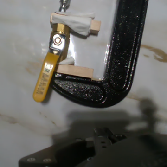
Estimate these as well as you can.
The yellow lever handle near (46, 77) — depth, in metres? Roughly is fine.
0.28 metres.
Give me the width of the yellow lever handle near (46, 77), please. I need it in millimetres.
16 millimetres.
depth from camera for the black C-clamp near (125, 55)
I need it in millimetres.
325 millimetres.
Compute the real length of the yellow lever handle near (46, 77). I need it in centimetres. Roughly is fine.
7 centimetres.
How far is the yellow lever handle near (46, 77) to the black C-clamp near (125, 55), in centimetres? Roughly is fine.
13 centimetres.
